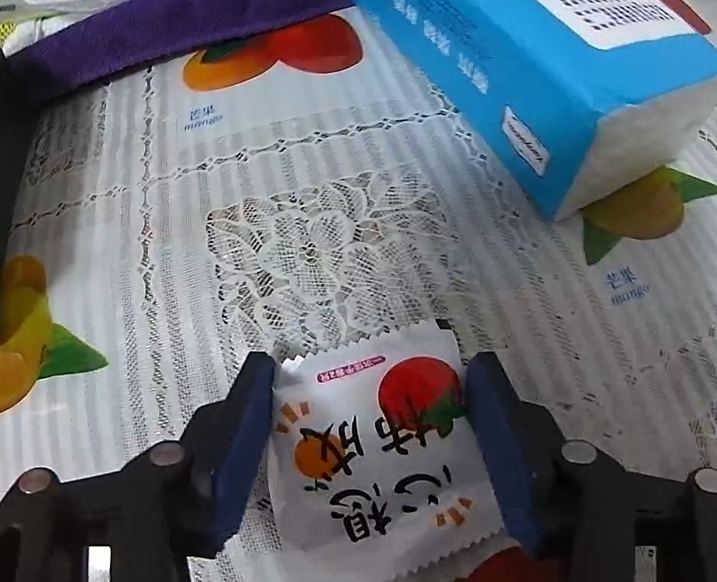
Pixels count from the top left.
Question: What is the true 3D distance from the surface at x=45, y=126 to the surface at x=435, y=218 in centimeters? Return JSON.
Answer: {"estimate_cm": 19.0}

Question: How far from the camera would you say the surface at x=45, y=126 is in centimeters? Return JSON.
Answer: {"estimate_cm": 18.0}

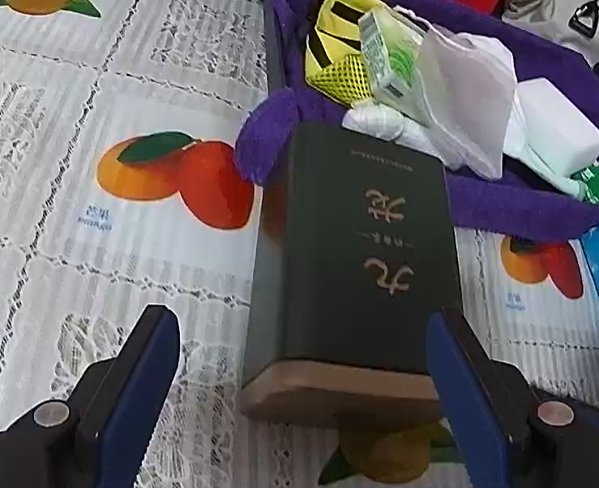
Question: What is the true 3D distance from the surface at x=268, y=231 to the surface at x=276, y=170 in centimeters? Return JSON.
Answer: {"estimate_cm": 3.1}

Question: How far from the camera would you say the surface at x=369, y=130 is in centimeters? Return JSON.
Answer: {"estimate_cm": 28.9}

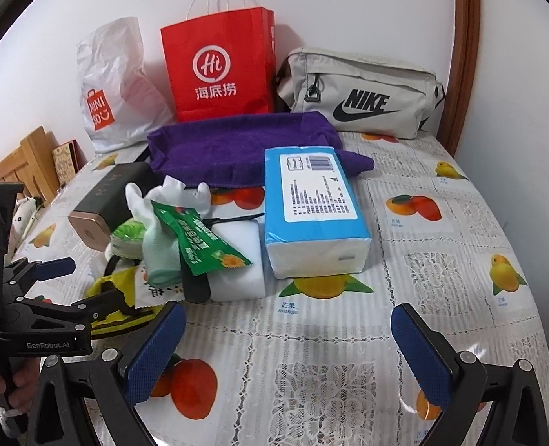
Question: What is the true 3D distance from the surface at x=161, y=238 to the surface at x=165, y=299 in centimeters? Return JSON.
Answer: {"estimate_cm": 6.0}

Question: How far from the camera would you say the surface at x=190, y=230 is in centimeters? Return JSON.
Answer: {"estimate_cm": 21.7}

